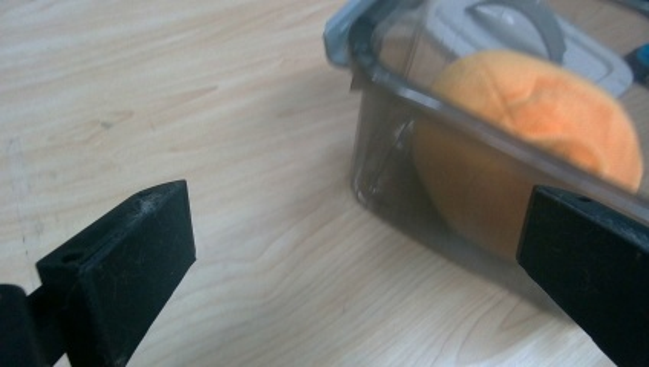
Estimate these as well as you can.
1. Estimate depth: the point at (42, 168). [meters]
0.24
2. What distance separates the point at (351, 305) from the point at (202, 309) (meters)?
0.09
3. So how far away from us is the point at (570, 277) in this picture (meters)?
0.07
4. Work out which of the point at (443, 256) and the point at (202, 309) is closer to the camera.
point at (202, 309)
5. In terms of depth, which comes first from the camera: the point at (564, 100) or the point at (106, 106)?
point at (564, 100)
